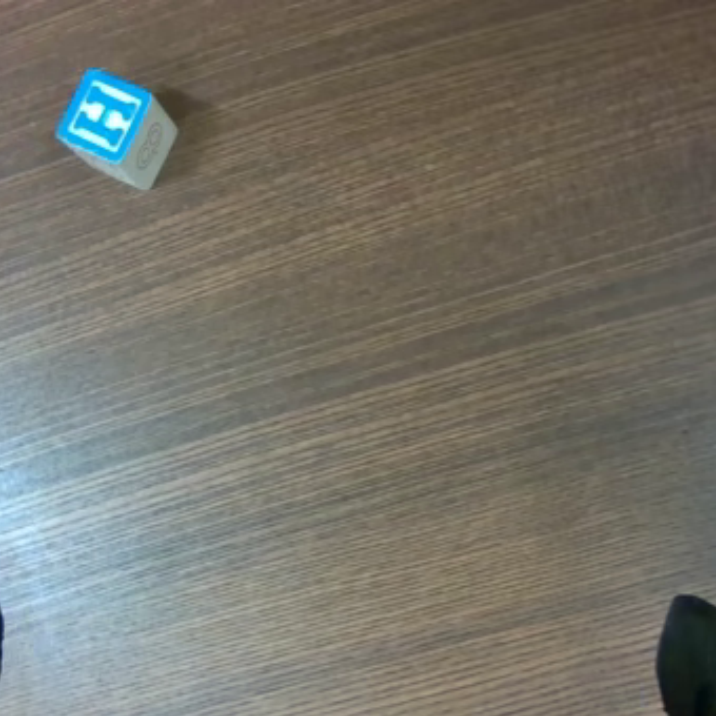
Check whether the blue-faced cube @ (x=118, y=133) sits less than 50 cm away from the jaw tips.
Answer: Yes.
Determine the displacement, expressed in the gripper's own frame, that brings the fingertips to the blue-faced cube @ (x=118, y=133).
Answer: 8.2 cm to the left, then 4.8 cm up, then 20.2 cm forward.
